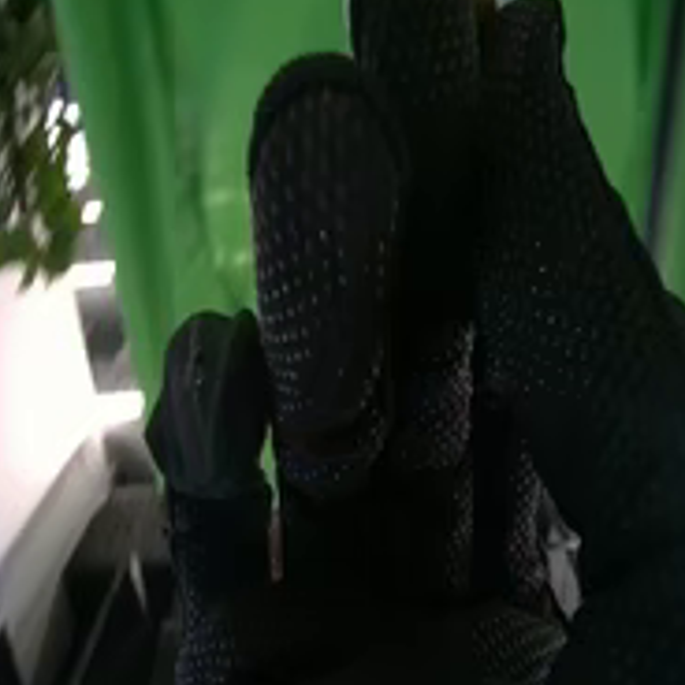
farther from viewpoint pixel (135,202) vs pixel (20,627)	pixel (20,627)
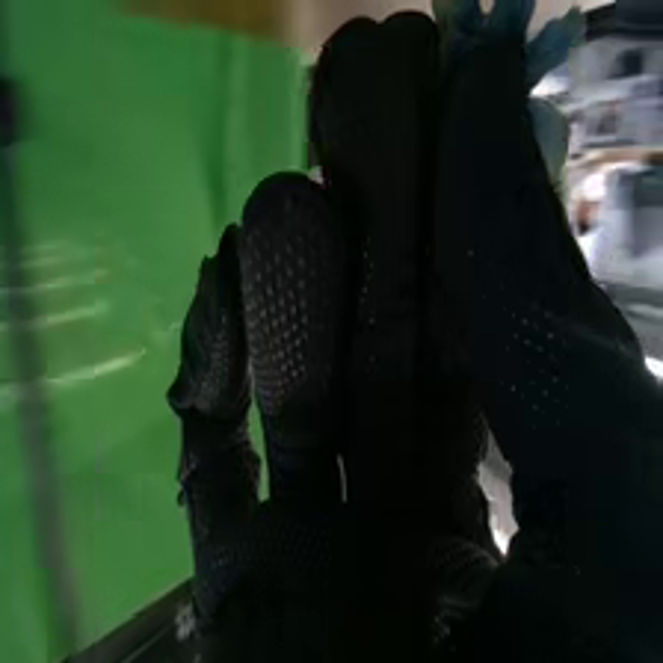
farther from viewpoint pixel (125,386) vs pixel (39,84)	pixel (125,386)
